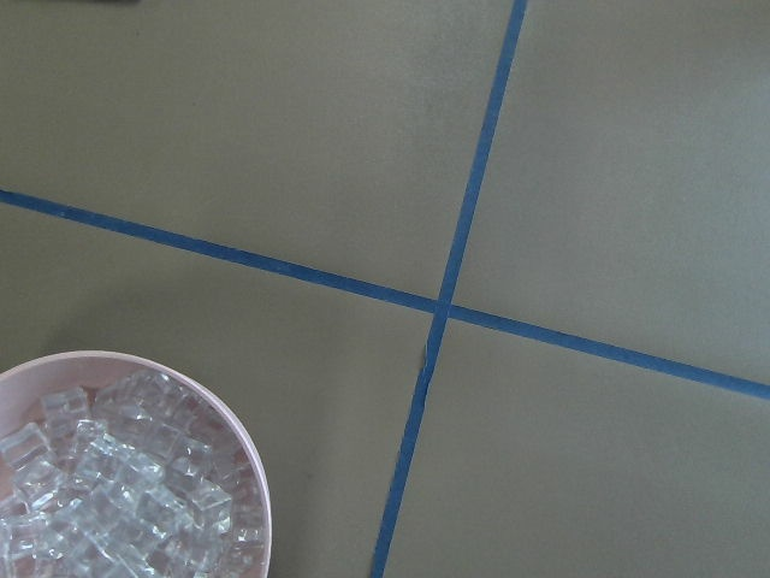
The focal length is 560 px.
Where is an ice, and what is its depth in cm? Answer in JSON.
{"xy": [28, 444], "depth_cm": 35.1}
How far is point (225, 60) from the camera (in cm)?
42.4
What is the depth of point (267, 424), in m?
0.400
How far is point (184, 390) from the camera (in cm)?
33.8
